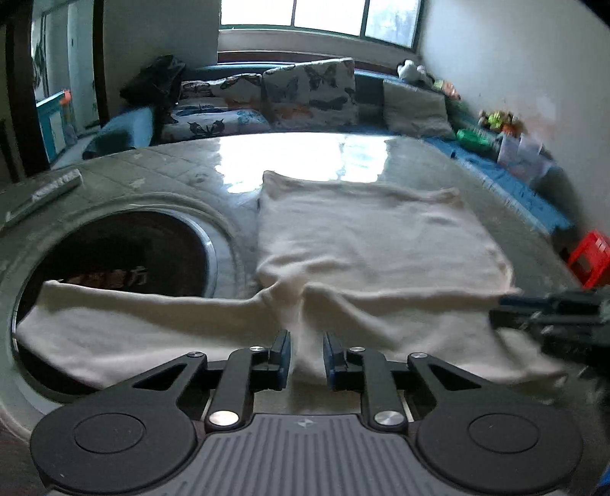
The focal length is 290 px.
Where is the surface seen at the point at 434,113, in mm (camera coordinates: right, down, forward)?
(997, -1185, 1785)

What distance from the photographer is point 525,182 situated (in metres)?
1.385

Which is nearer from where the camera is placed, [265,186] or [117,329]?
[117,329]

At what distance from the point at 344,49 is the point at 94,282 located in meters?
2.755

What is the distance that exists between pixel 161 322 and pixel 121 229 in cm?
15.0

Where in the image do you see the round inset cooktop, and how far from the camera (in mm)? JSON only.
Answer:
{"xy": [126, 252], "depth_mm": 247}

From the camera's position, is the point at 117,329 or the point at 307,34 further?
the point at 307,34

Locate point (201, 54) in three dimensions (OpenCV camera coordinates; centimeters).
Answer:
(-66.4, -134.9, 132.1)

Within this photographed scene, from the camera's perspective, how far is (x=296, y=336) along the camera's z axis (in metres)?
0.191

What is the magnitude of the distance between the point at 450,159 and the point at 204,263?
1.815 feet

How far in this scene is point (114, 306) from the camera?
0.196m

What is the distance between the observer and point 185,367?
0.294ft

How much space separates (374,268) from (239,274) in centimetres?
12.2

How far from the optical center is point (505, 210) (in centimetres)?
40.0

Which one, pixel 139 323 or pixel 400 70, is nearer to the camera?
pixel 139 323

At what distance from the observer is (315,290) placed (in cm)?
20.7

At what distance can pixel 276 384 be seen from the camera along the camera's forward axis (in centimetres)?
10.2

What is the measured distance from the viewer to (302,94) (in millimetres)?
1516
